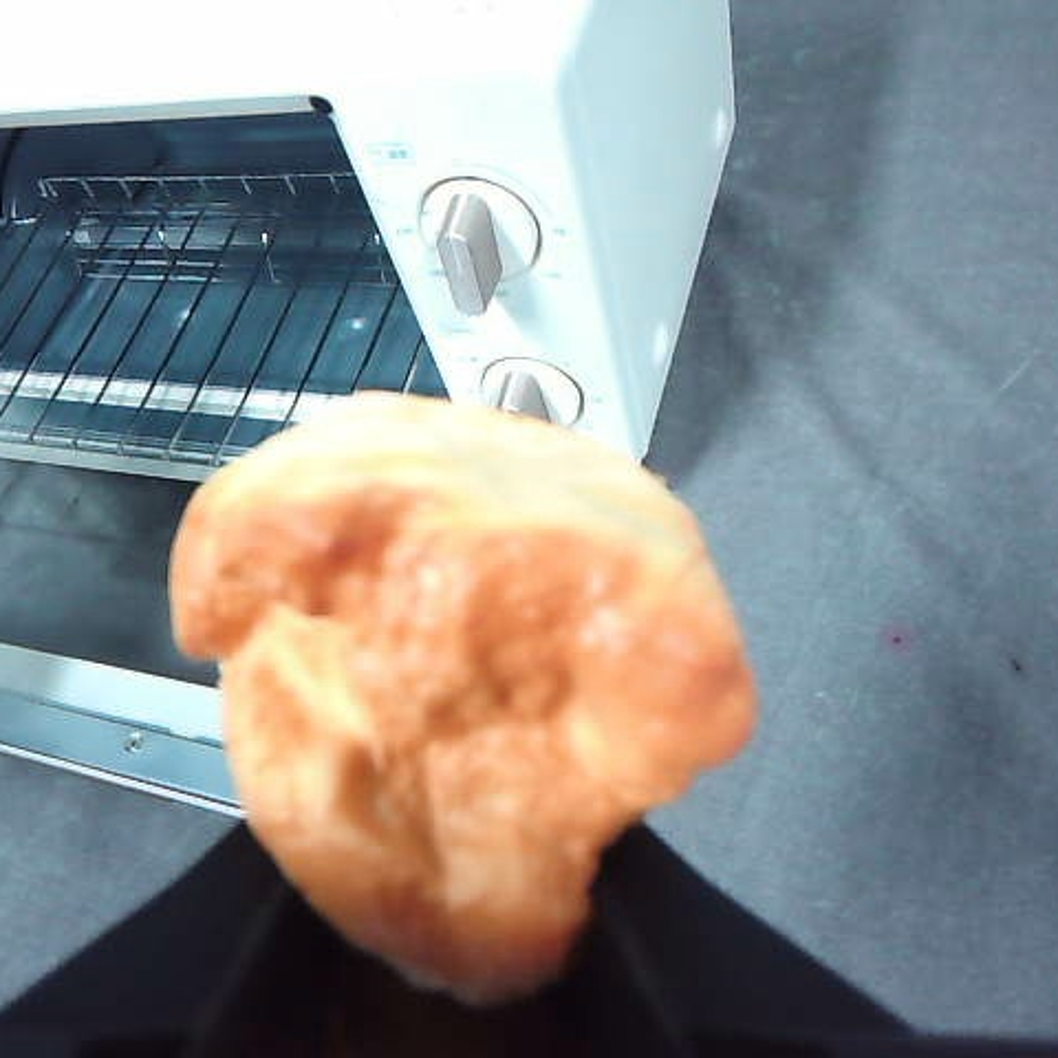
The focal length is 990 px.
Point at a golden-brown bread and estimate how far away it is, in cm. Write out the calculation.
Location: (463, 616)
Edge pixels: (216, 475), (635, 816)
Apparent size = sqrt((635 - 216)**2 + (816 - 475)**2) = 540 px
Actual size ~ 4.4 cm
Distance from the camera = focal length * actual size / apparent size = 990 * 4.4 / 540 = 8.1 cm
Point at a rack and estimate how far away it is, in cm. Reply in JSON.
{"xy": [168, 318], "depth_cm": 51.2}
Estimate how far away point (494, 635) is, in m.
0.075
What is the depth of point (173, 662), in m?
0.423
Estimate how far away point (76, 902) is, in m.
0.376
